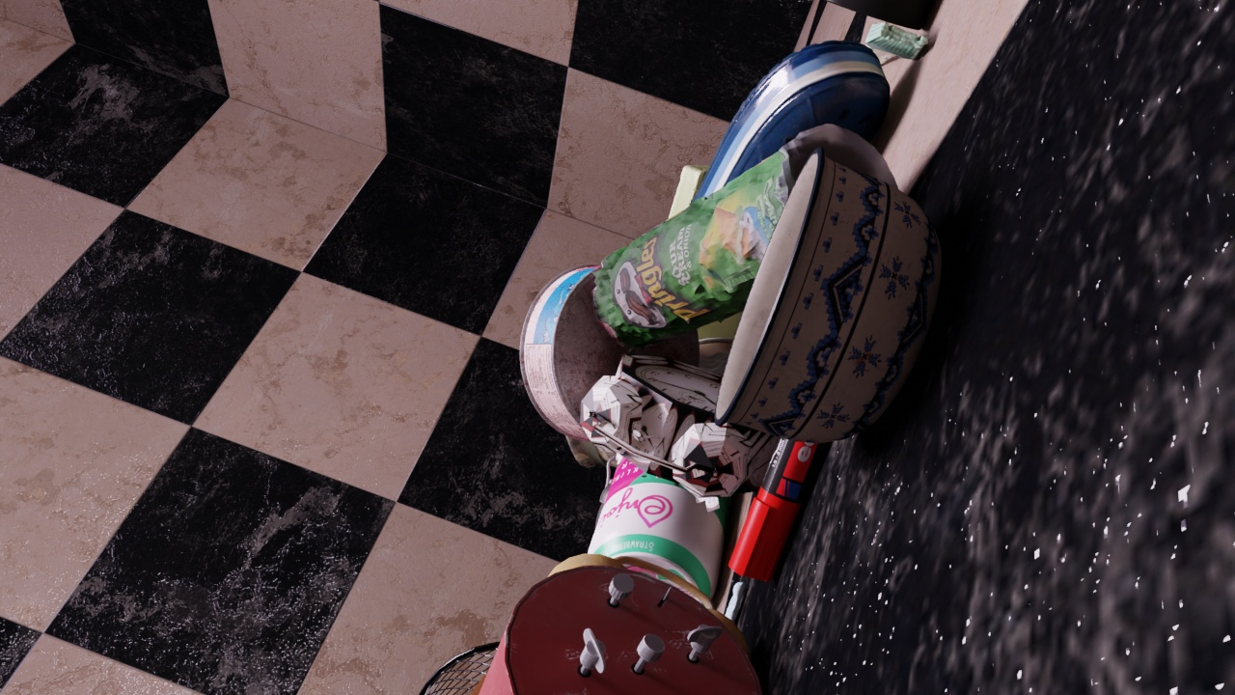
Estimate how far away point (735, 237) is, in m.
0.472
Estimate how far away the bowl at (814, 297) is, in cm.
35.1
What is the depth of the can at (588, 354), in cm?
63.6
